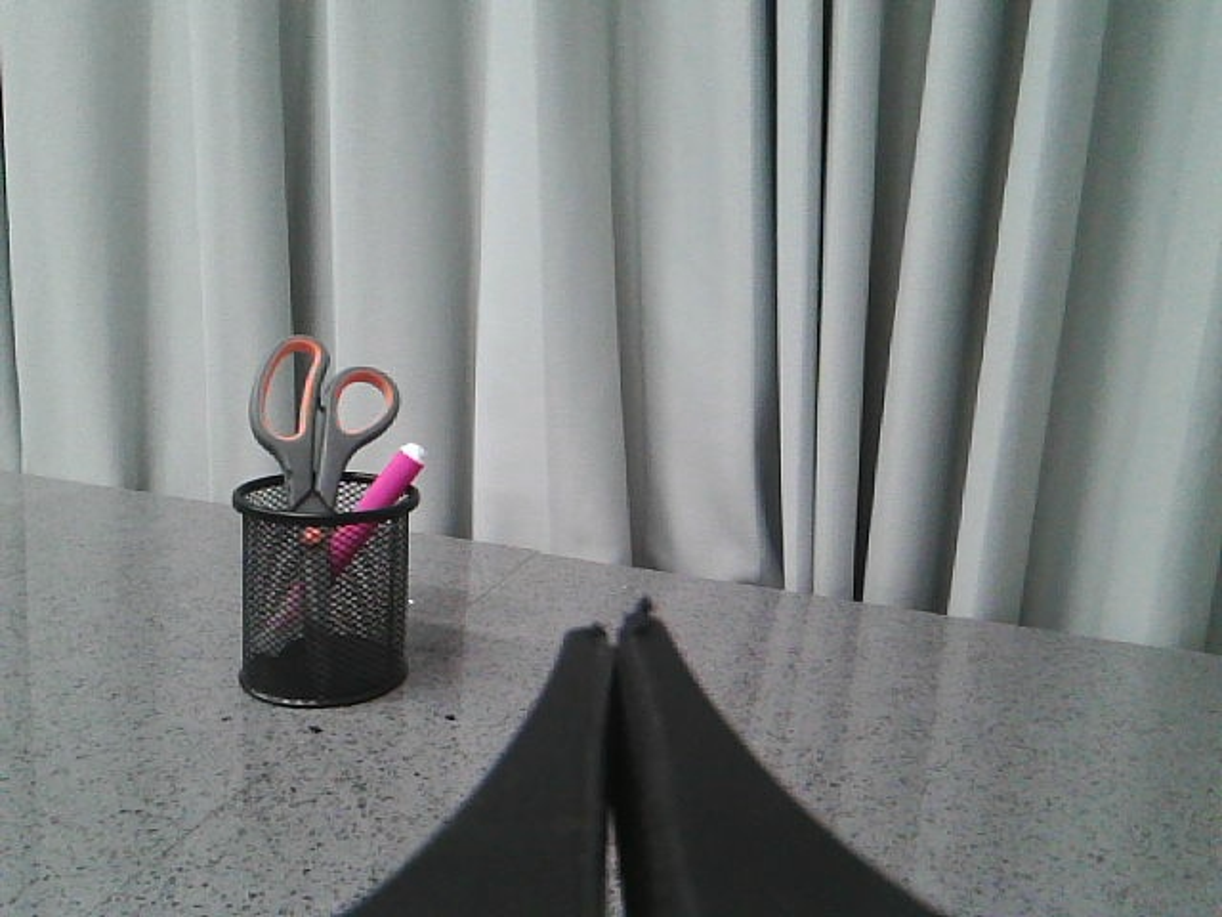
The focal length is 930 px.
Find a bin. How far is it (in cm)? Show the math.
Location: (327, 595)
Edges: (327, 517), (333, 706)
Apparent size = √((333 - 327)² + (706 - 517)²) = 189 px
True size ≈ 9.3 cm
Depth = focal length × true size / apparent size = 930 × 9.3 / 189 = 45.8 cm
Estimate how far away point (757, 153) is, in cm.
66.1
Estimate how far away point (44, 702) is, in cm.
43.6
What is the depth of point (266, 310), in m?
0.75
